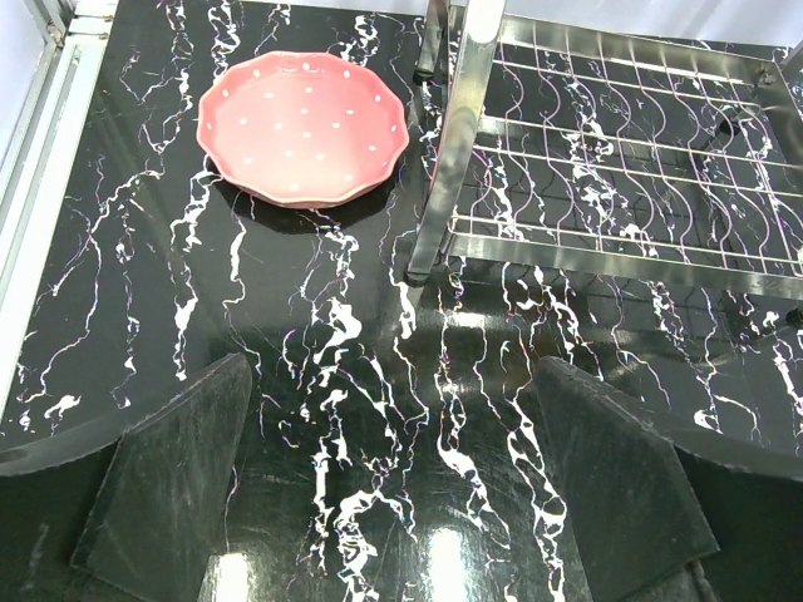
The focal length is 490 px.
What's the left-right separation from the fingertips to the speckled pink plate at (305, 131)?
a. left 10 centimetres b. right 10 centimetres
Answer: a
How far ahead of the fingertips, in the direction they point, is the speckled pink plate?
a. 66 centimetres b. 35 centimetres
Answer: b
